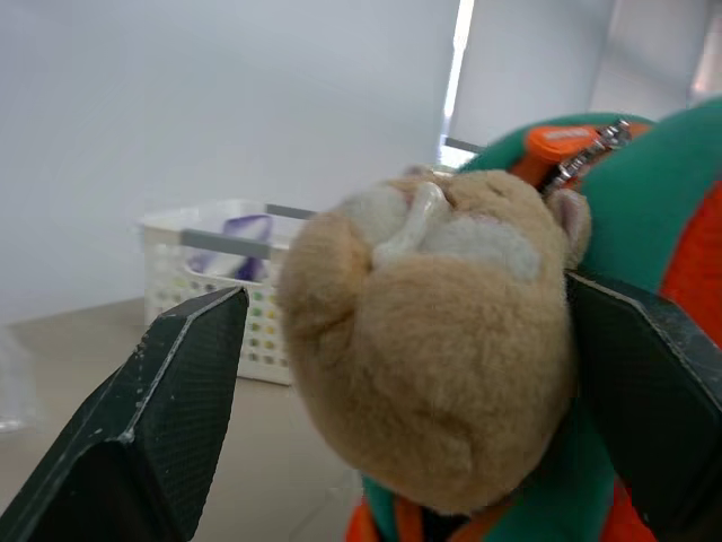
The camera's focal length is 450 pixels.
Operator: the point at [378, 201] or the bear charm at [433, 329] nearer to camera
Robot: the bear charm at [433, 329]
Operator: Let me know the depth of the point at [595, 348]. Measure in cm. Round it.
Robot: roughly 8 cm
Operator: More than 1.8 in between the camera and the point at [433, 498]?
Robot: yes
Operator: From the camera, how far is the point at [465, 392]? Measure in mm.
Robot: roughly 74 mm
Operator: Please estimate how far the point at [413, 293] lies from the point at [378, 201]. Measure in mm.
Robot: roughly 38 mm
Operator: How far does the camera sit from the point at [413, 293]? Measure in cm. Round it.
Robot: roughly 8 cm
